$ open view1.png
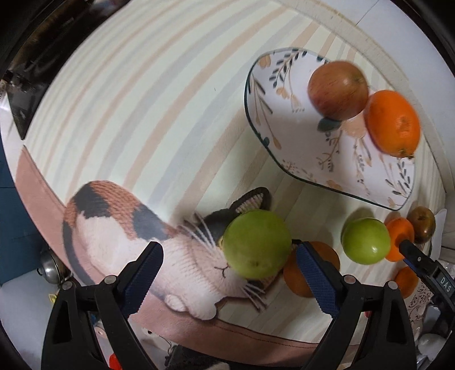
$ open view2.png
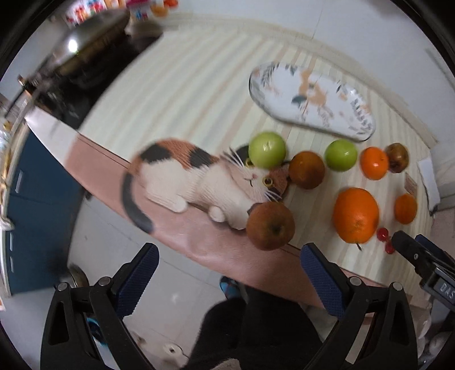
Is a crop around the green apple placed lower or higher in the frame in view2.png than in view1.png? Higher
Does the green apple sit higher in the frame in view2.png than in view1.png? Yes
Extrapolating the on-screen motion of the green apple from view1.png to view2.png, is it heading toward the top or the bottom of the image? The top
